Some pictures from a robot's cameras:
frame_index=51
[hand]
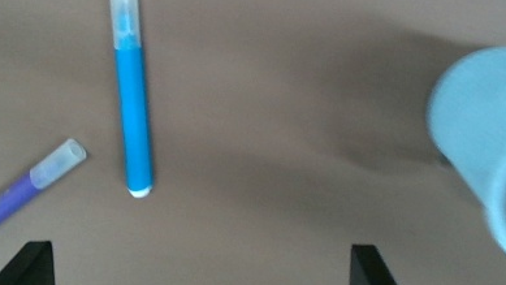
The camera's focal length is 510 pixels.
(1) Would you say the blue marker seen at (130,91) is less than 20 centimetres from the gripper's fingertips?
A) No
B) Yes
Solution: B
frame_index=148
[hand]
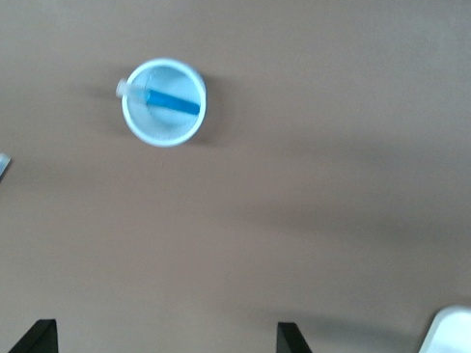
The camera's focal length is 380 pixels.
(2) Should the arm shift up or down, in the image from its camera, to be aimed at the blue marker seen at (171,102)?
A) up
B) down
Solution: A
